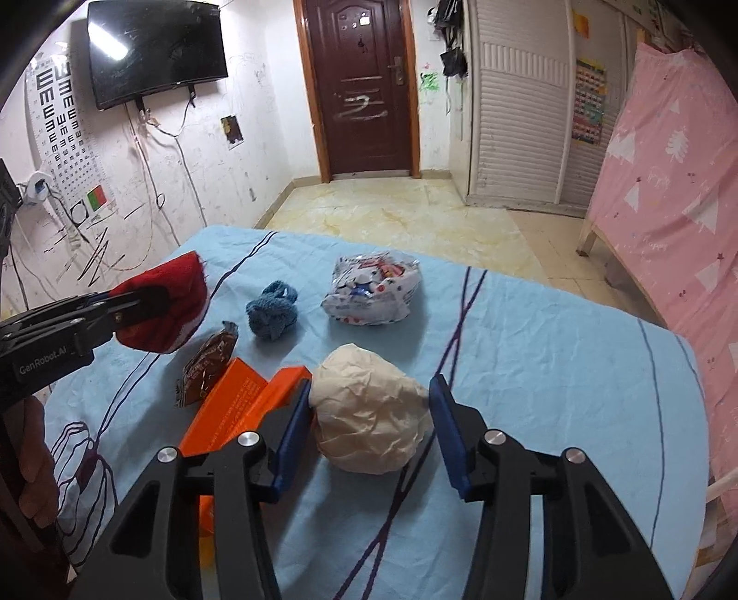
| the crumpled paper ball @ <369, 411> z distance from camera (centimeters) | 10.3 |
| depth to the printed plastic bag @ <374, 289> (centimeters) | 16.1 |
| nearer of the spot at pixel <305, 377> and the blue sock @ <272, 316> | spot at pixel <305, 377> |
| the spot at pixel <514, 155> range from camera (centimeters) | 155.5 |
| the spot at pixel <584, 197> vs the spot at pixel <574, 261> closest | spot at pixel <574, 261> |
